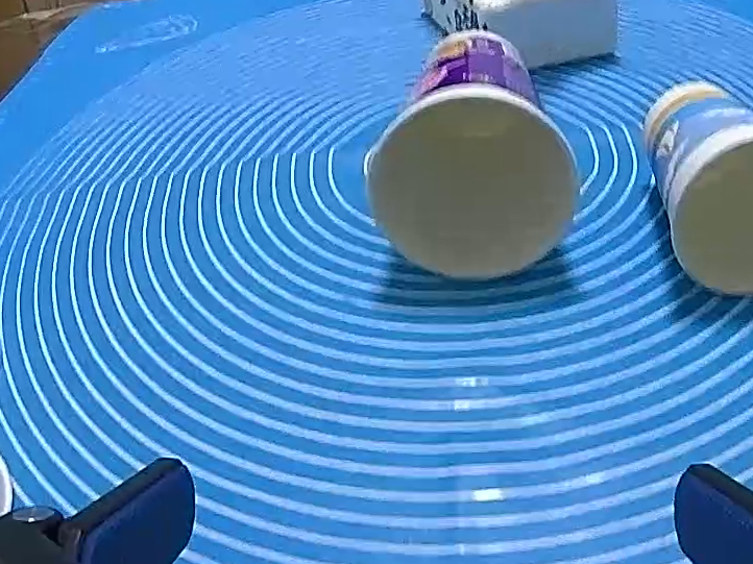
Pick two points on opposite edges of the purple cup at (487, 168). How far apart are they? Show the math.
True size: about 7.9 cm
Edges: (399, 113), (572, 222)
Size in pixels = sqrt((572 - 399)^2 + (222 - 113)^2) = 204 px
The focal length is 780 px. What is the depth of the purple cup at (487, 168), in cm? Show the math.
Distance from the camera = focal length * true size / size in pixels = 780 * 7.9 / 204 = 30.2 cm
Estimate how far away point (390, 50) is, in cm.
49.5
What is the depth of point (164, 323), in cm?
31.0
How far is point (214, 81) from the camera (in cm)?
48.7
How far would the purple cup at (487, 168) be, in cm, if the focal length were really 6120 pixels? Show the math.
Distance from the camera = focal length * true size / size in pixels = 6120 * 7.9 / 204 = 237.0 cm
